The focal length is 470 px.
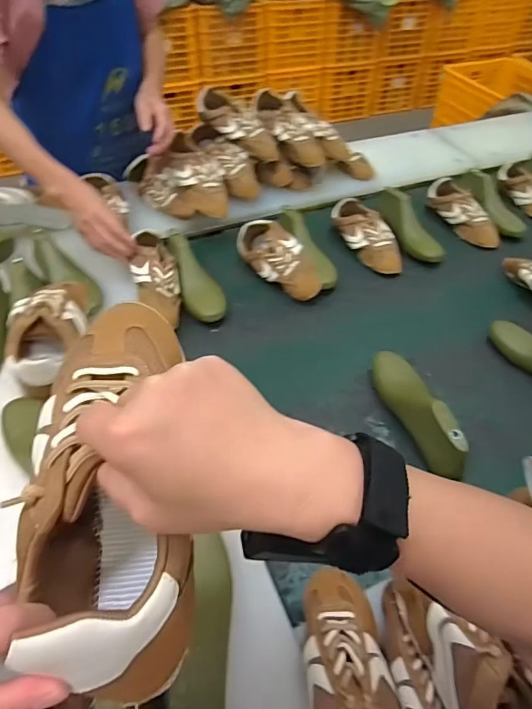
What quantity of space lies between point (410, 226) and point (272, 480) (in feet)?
3.288

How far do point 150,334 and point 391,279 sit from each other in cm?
82.3

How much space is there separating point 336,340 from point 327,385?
0.295 feet

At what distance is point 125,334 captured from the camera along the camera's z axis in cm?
33.8

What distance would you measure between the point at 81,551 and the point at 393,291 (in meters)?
0.861

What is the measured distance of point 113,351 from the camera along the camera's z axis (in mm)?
328

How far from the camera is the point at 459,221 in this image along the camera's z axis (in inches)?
45.13

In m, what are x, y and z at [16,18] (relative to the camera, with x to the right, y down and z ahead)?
(-0.453, -0.613, 0.888)

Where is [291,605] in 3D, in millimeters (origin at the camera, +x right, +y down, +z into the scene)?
(33, 321, 611)

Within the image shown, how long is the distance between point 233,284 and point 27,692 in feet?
2.849

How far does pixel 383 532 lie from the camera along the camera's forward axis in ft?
0.674

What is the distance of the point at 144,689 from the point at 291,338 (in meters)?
0.616

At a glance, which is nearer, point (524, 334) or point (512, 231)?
point (524, 334)

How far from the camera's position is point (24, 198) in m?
0.996

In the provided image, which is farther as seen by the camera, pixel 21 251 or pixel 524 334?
pixel 21 251

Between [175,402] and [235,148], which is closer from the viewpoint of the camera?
[175,402]

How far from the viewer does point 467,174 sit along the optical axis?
4.073 ft

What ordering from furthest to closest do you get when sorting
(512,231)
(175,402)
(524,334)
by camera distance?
1. (512,231)
2. (524,334)
3. (175,402)

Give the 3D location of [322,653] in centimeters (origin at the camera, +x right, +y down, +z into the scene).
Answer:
(5.8, 30.0, 47.7)

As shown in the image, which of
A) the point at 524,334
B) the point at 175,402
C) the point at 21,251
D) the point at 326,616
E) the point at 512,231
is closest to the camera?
the point at 175,402

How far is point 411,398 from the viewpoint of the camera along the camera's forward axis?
28.56 inches

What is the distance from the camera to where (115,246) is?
90.1 cm

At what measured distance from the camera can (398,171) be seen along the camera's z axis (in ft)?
4.287
